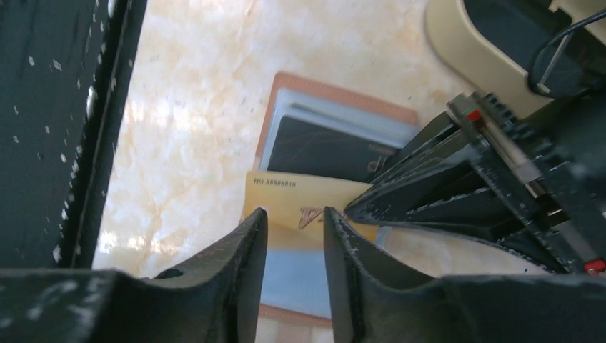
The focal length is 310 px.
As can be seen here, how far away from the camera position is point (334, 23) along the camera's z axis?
0.21 metres

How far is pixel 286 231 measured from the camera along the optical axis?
0.642 ft

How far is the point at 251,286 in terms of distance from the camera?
10.8 centimetres

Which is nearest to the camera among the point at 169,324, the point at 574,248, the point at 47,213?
the point at 169,324

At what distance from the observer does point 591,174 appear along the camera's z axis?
0.13 m

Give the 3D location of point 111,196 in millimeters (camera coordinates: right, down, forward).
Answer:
(-120, 14, 192)

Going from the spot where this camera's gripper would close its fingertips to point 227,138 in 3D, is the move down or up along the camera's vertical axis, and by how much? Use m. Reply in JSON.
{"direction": "up", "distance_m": 0.043}

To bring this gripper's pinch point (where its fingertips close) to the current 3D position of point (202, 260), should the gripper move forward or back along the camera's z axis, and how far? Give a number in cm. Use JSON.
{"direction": "back", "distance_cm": 6.4}

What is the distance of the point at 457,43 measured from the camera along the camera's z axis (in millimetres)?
197

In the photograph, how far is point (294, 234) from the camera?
197 mm

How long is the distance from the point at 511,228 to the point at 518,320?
0.16 m

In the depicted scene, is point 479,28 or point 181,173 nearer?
point 181,173

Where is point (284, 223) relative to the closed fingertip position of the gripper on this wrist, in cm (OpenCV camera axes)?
(-0.8, 1.1, 4.5)

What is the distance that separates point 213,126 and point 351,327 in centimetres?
15.6

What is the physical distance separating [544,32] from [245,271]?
0.912 ft

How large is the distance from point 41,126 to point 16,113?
0.01 metres

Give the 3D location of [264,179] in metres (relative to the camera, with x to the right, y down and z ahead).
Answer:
(-0.023, 0.003, 0.184)

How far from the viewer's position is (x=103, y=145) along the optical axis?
192 mm

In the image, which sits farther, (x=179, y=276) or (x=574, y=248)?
(x=574, y=248)

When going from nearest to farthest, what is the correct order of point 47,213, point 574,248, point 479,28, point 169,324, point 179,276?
point 169,324 → point 179,276 → point 574,248 → point 47,213 → point 479,28

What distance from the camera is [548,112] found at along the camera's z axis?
0.15m

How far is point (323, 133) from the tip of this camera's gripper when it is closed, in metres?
0.06

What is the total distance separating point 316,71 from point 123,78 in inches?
4.91

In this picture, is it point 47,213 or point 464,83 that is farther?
point 464,83

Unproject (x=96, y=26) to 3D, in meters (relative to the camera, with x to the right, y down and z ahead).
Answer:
(-0.129, -0.092, 0.190)

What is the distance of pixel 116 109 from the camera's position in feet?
0.64

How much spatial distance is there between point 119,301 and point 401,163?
15.9 cm
